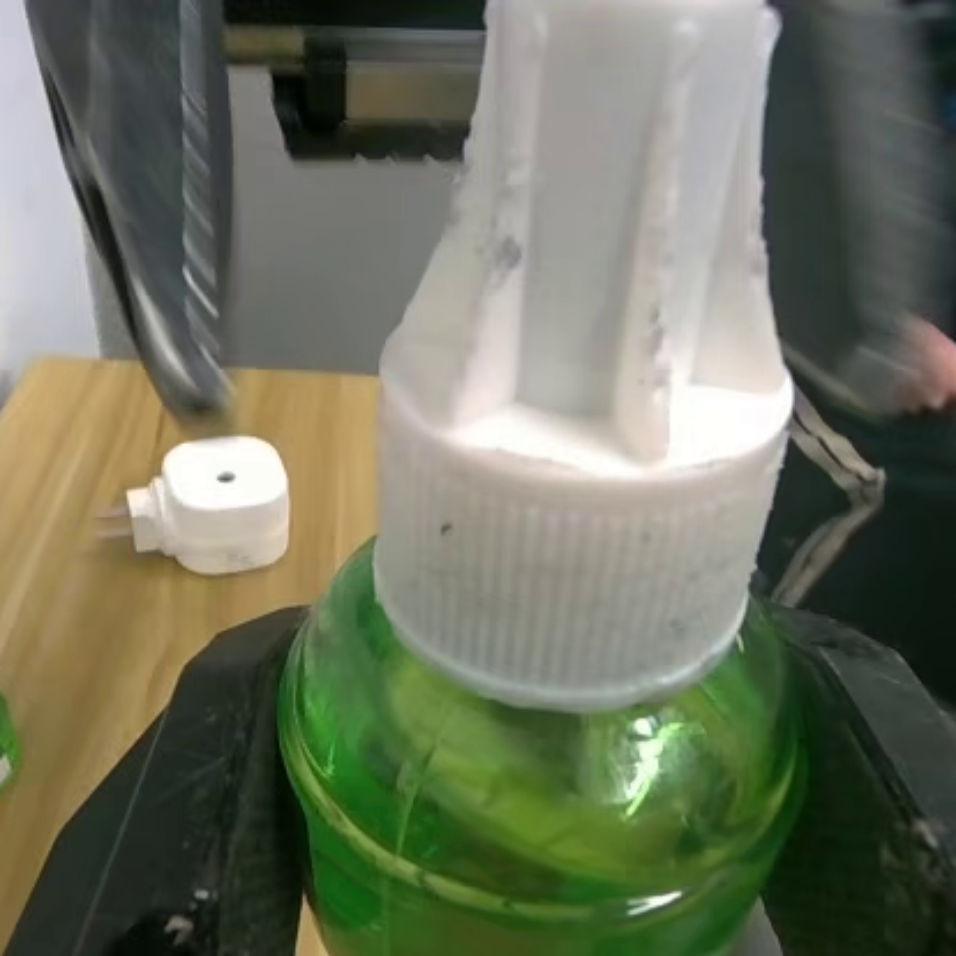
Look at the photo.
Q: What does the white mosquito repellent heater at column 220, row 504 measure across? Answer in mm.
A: 67
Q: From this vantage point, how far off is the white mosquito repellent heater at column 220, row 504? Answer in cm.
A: 37.1
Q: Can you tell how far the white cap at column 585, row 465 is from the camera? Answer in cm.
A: 5.3
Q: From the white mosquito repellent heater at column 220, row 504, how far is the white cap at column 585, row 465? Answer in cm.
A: 33.2
